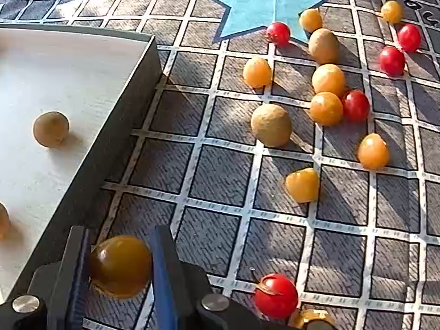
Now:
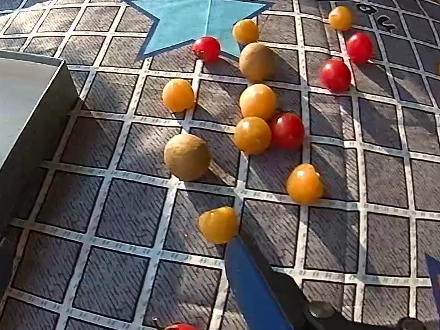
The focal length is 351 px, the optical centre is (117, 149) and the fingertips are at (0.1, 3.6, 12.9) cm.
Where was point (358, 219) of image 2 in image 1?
[418, 186]
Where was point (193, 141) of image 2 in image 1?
[278, 110]
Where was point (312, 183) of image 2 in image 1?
[380, 151]
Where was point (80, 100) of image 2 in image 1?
[164, 75]
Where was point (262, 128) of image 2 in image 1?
[335, 102]
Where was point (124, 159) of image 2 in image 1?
[212, 127]
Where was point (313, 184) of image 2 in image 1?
[381, 152]
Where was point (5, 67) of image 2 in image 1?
[87, 43]
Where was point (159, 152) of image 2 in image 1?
[244, 122]
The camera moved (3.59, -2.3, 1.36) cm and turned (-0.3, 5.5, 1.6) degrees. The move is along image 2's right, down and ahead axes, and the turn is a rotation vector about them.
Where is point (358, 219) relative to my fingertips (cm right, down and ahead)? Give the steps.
In image 1: (418, 186)
Lens distortion: too large to triangulate
Depth ≈ 16.3 cm
Right of the camera ≈ 13.8 cm
Down from the camera ≈ 4.0 cm
From the fingertips = (right, down, depth) - fingertips = (13.8, 4.0, 16.3) - (0.1, 3.6, 12.9) = (13.7, 0.4, 3.4) cm
Between the fingers? no
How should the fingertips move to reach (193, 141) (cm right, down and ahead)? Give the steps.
In image 1: (278, 110)
Lens distortion: too large to triangulate
Depth ≈ 18.9 cm
Right of the camera = (x - centre x) · depth / focal length = (193 - 117) · 18.9 / 351 = 4.1 cm
Down from the camera = (y - centre y) · depth / focal length = (141 - 149) · 18.9 / 351 = -0.4 cm
From the fingertips = (right, down, depth) - fingertips = (4.1, -0.4, 18.9) - (0.1, 3.6, 12.9) = (4.0, -4.0, 6.0) cm
Between the fingers? no
